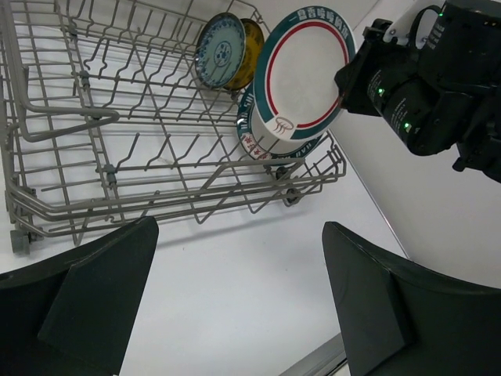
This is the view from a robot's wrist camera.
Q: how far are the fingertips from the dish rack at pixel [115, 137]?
16.7 in
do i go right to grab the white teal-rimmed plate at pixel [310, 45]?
yes
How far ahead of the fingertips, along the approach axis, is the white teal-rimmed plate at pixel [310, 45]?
15.4 in
